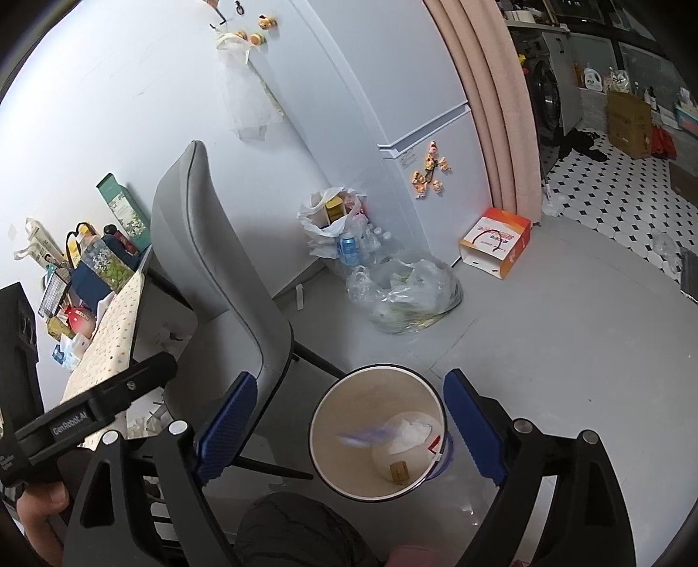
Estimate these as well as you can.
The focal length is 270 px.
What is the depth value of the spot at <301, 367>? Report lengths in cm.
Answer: The range from the camera to the spot at <301, 367> is 108.2 cm.
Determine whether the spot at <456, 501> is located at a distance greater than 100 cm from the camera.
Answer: nope
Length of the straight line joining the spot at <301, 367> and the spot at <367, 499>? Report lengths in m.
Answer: In the real scene, the spot at <301, 367> and the spot at <367, 499> are separated by 0.791 m, point to point.
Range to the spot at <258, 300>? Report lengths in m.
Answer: The spot at <258, 300> sits 0.536 m from the camera.
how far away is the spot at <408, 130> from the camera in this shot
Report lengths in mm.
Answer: From the lens, the spot at <408, 130> is about 647 mm away.
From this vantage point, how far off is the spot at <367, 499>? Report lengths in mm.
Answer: The distance between the lens and the spot at <367, 499> is 325 mm.
